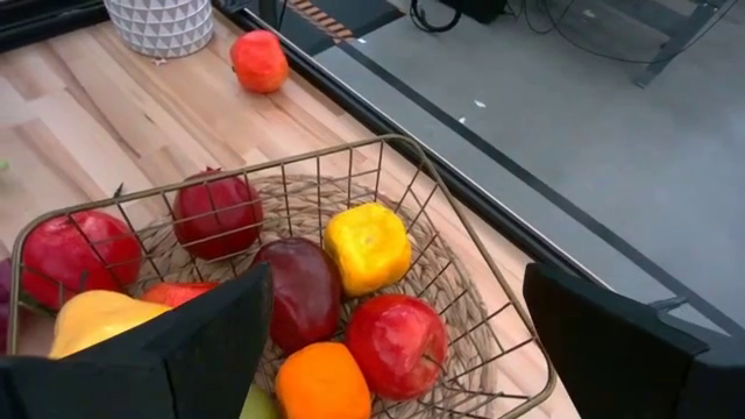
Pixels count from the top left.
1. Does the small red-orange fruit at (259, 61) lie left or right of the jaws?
left
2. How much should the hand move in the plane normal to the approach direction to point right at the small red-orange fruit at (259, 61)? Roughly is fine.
left: 15 cm, up: 7 cm
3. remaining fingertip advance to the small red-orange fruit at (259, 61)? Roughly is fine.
41 cm
